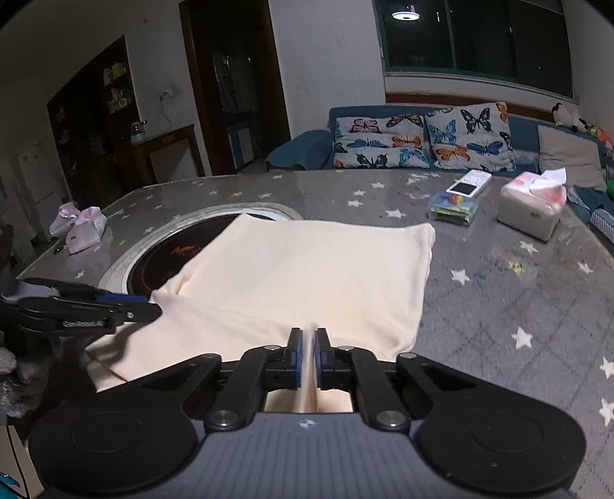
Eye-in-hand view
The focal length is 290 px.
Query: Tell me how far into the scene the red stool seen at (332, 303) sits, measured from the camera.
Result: This image doesn't seem to have a red stool in it.
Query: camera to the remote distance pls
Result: About 42.6 centimeters.
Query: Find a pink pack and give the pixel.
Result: (82, 226)
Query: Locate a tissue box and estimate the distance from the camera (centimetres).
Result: (531, 209), 27.8 centimeters
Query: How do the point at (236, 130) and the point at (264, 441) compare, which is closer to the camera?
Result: Closer: the point at (264, 441)
